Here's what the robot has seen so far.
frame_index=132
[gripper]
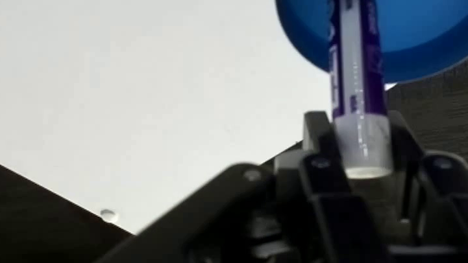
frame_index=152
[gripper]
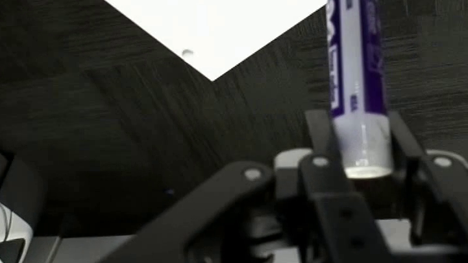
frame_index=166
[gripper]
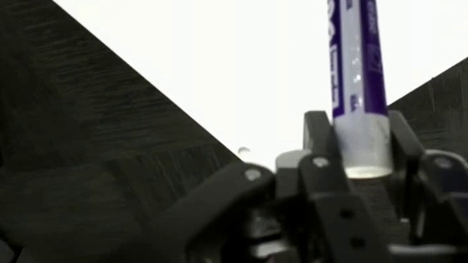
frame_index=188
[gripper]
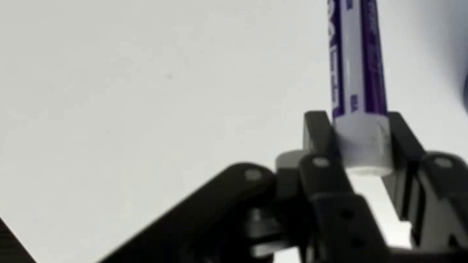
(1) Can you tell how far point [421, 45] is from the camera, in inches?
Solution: 9.3 inches
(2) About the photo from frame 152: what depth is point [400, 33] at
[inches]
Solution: 44.5 inches
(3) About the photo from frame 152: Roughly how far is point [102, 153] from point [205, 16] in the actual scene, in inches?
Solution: 54.9 inches
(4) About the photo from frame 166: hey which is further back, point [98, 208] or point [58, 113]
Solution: point [98, 208]
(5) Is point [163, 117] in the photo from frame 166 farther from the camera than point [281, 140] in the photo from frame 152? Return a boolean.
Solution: false
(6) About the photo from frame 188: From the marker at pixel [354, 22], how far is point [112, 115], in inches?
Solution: 5.7 inches
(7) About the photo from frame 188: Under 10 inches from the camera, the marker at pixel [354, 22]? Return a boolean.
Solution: true
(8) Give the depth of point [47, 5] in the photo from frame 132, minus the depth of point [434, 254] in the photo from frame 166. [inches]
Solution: 6.3 inches
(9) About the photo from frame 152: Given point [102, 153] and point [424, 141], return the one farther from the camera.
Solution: point [102, 153]
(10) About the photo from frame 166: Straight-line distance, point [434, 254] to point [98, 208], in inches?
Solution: 60.0 inches
